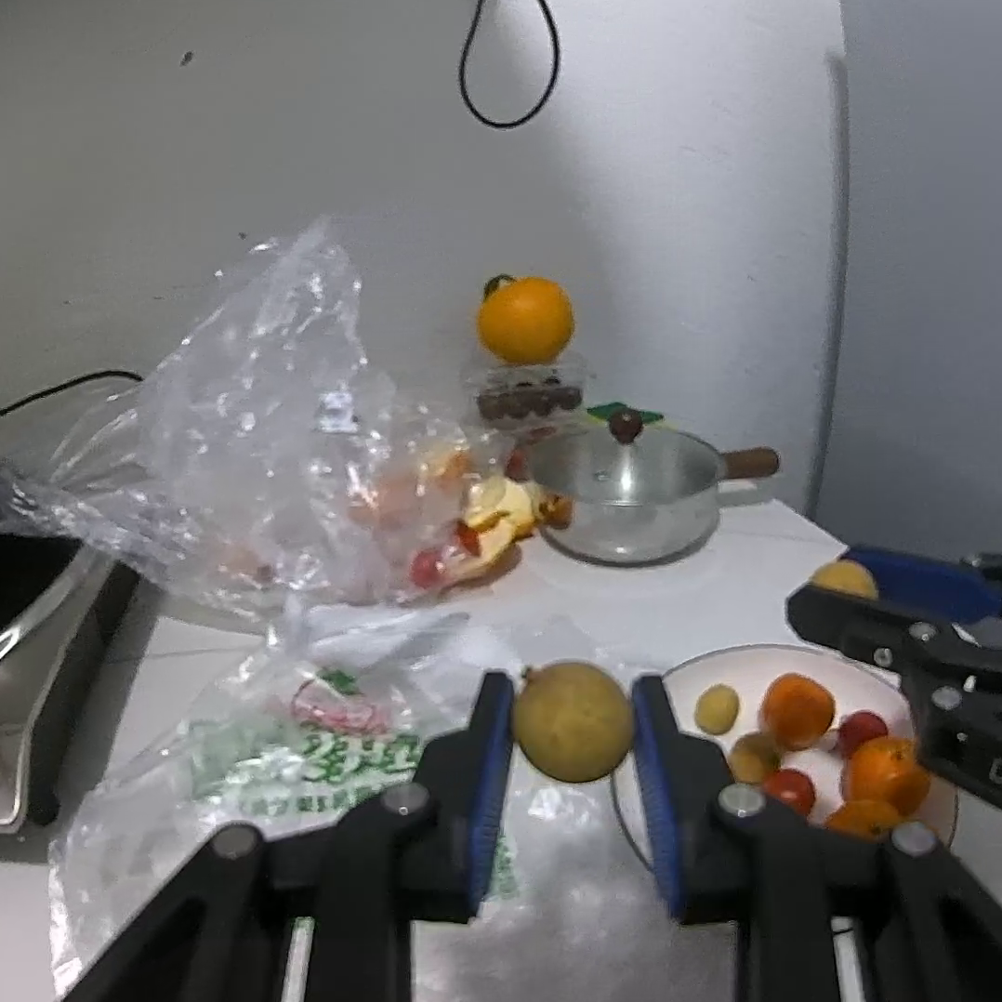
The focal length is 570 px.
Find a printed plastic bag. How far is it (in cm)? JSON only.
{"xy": [313, 750], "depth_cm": 28.5}
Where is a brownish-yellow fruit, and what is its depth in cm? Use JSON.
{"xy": [573, 722], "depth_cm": 10.5}
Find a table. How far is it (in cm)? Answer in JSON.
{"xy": [666, 620], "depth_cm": 38.5}
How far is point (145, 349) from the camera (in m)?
0.462
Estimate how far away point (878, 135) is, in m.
0.408
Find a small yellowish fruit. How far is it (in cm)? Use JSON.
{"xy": [718, 708], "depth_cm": 28.1}
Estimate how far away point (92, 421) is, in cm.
36.3
